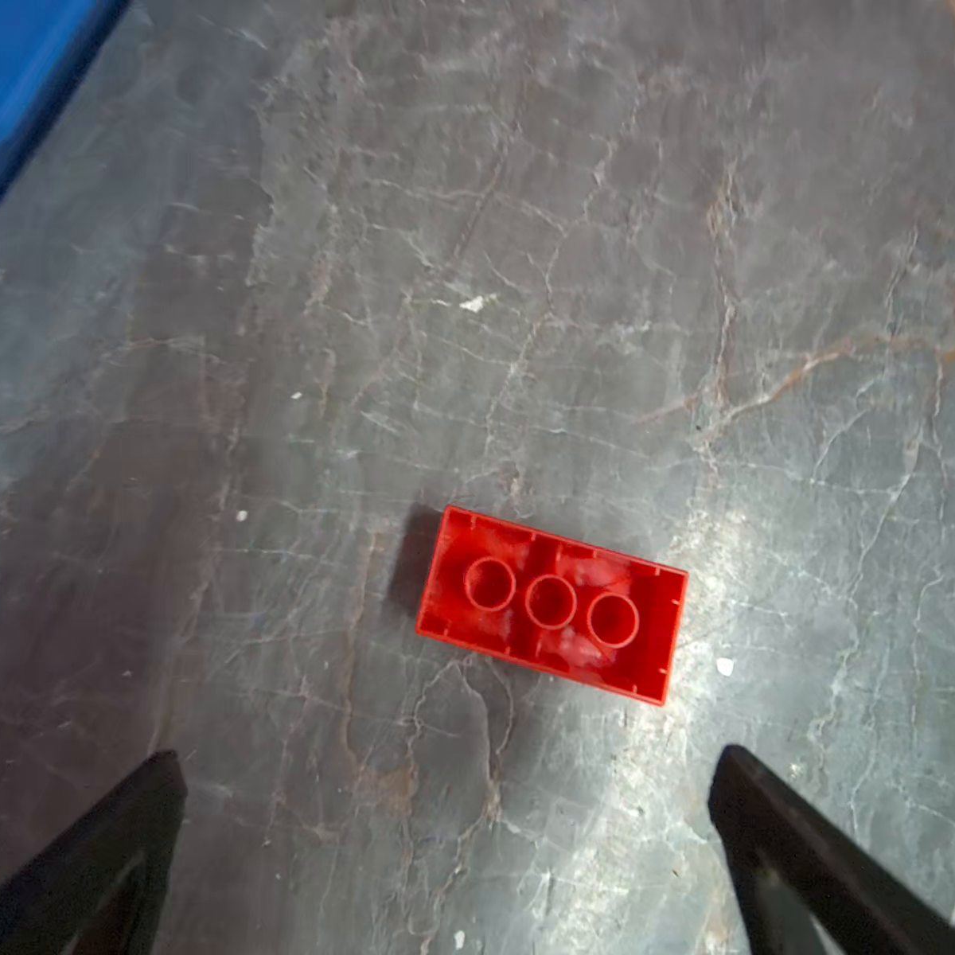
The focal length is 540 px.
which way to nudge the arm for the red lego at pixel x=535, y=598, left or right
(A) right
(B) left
A

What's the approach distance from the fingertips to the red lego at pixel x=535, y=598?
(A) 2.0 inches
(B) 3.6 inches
A

